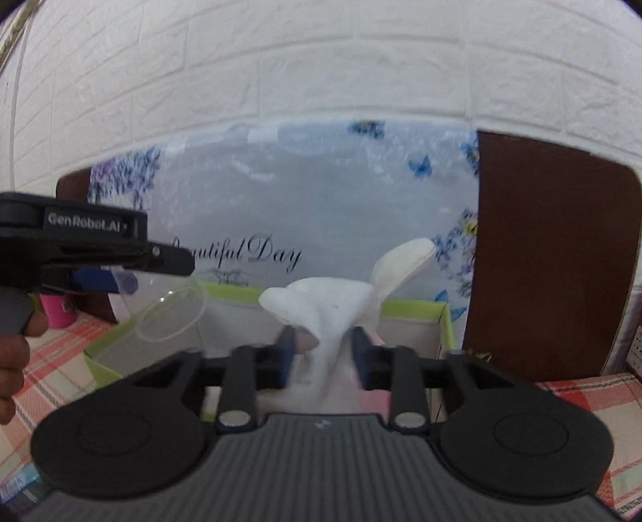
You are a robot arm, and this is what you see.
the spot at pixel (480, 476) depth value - 3.6 cm
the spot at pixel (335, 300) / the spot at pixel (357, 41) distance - 23.8 cm
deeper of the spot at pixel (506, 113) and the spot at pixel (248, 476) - the spot at pixel (506, 113)
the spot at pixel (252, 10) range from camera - 23.2 cm
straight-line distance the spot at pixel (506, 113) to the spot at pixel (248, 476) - 29.9 cm
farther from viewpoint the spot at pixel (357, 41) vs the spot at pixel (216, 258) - the spot at pixel (216, 258)
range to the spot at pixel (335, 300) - 14.2 cm
